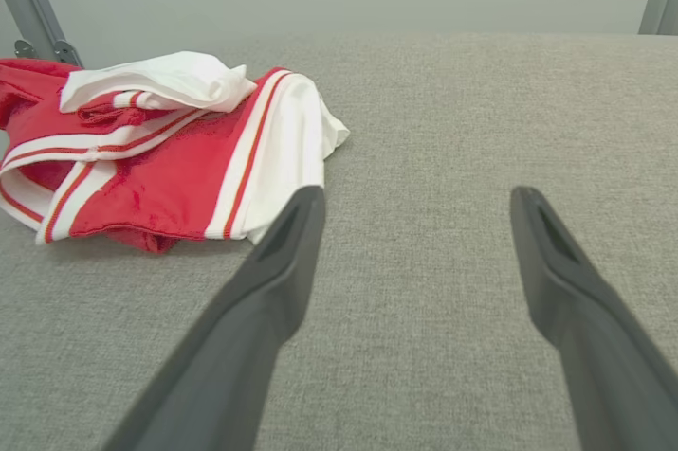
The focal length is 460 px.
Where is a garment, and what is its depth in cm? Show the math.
Location: (150, 177)
Opposite edges: (7, 152), (322, 163)
Apparent span = sqrt((322 - 7)^2 + (163 - 152)^2) = 315 px
True span: about 16.6 cm
Depth = focal length * true span / apparent span = 460 * 16.6 / 315 = 24.2 cm
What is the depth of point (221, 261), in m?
0.22
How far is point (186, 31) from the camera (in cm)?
78.1
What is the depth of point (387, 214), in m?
0.24
